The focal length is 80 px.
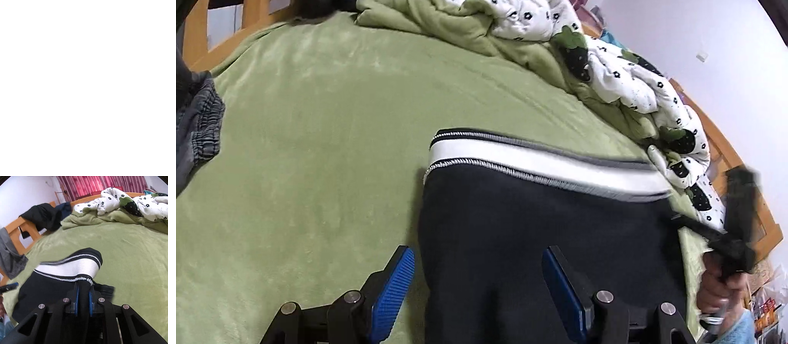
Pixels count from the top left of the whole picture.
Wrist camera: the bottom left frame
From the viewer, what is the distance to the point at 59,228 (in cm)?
93.0

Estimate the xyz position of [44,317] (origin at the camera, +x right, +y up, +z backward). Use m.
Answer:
(-0.035, -0.050, -0.050)

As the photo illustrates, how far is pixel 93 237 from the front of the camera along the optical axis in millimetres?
464

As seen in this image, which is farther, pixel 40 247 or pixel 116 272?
pixel 40 247

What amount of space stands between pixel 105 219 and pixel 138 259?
0.463 m

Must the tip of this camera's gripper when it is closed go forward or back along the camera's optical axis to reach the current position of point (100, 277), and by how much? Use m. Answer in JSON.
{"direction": "forward", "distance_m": 0.123}

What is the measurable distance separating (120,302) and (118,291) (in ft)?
0.107

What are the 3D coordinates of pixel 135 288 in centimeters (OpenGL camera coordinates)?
(14.8, -8.0, -18.3)

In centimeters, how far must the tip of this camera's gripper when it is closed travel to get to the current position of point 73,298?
5.2

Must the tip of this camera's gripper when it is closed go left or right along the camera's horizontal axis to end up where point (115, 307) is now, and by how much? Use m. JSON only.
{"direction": "right", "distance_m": 0.031}

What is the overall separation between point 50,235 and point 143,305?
3.137 feet

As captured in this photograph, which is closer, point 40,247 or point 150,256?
point 150,256

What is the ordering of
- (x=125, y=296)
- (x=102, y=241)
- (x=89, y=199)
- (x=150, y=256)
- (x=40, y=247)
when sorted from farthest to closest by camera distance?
(x=89, y=199) > (x=40, y=247) > (x=102, y=241) > (x=150, y=256) > (x=125, y=296)

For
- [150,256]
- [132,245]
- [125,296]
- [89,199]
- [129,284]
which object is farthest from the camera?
[89,199]

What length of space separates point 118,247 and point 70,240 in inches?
12.98

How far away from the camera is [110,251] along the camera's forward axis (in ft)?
1.077

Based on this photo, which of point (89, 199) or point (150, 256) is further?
point (89, 199)

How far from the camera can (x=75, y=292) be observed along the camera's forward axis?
0.086 meters

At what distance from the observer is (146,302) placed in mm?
140

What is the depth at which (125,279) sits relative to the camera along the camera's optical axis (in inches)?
8.53

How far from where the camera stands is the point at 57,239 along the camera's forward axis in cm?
64.4

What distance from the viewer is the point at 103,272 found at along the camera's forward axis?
10.25 inches

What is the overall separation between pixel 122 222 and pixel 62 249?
481 millimetres

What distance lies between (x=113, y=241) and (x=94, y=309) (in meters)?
0.367

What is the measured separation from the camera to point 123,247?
1.051 ft

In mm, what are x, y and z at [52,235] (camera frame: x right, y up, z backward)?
(-335, 273, -794)

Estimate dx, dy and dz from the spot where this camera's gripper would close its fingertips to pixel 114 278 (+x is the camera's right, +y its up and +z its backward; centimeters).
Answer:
(9.4, -1.3, -10.7)
